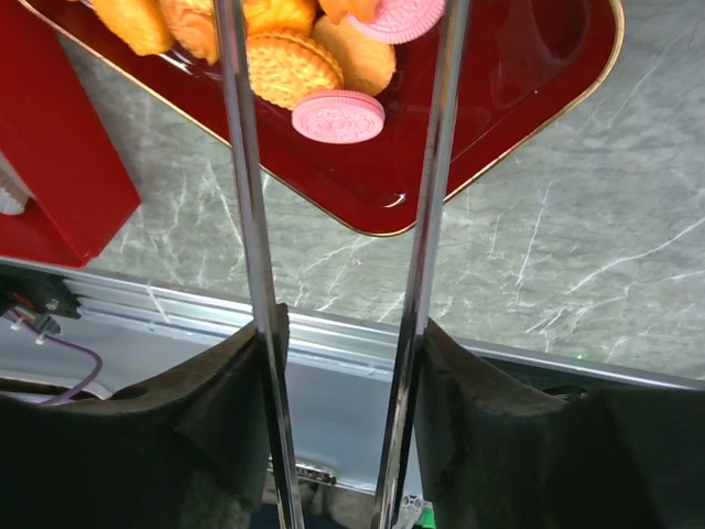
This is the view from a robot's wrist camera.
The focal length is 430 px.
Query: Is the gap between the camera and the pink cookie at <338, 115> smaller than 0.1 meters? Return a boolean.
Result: false
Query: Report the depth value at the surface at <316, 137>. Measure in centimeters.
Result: 22.5 centimeters
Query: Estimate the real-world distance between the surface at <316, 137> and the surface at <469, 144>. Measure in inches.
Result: 3.1 inches
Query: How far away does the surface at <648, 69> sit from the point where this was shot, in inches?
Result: 7.3 inches
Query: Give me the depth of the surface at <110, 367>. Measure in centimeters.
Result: 58.9 centimeters
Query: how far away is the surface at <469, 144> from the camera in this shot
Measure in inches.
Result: 8.8 inches
